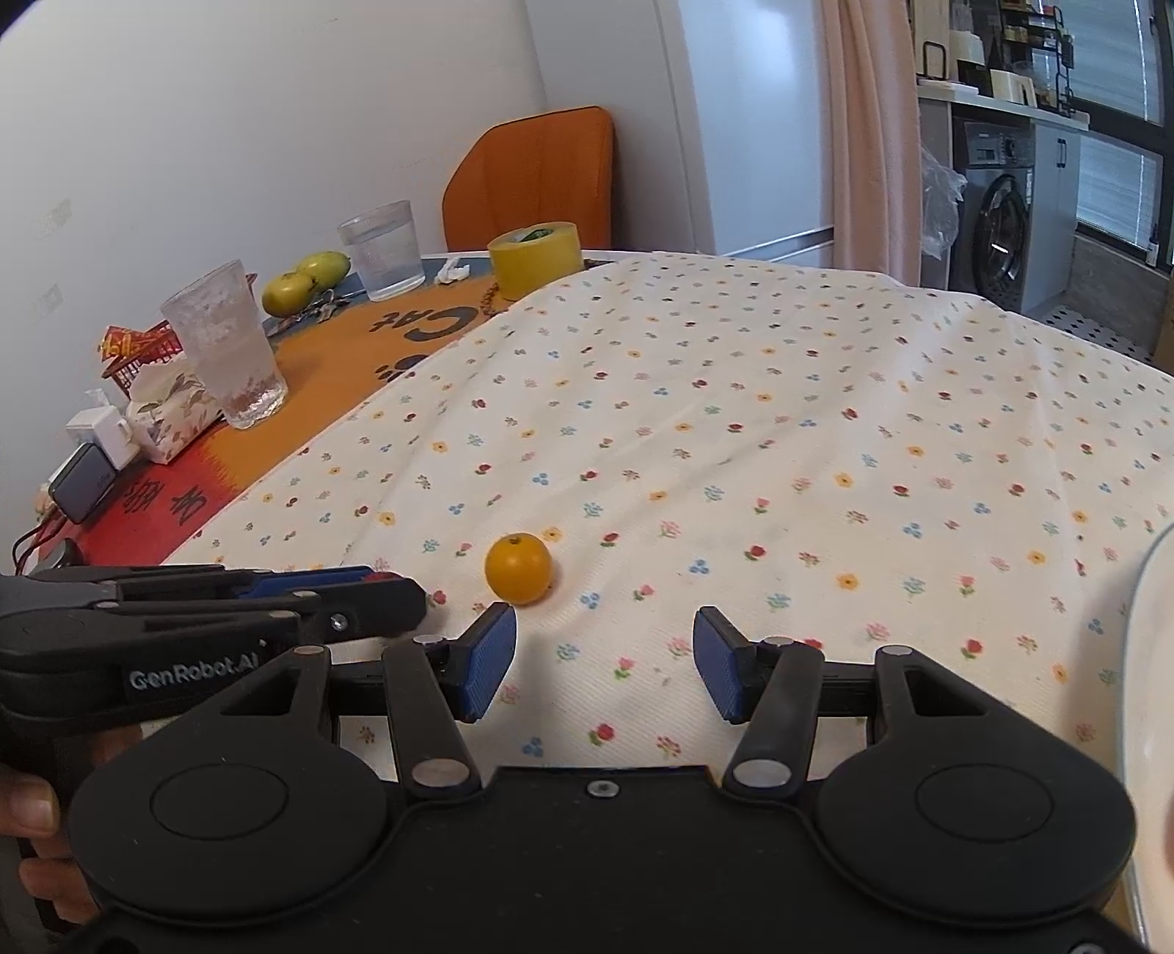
Turning the image 90 degrees counterclockwise, in which half would the cream flower-print cloth seen at (853,461) land, top or bottom?
top
For someone being photographed and looking back at this camera, is the cream flower-print cloth seen at (853,461) on their right or left?
left
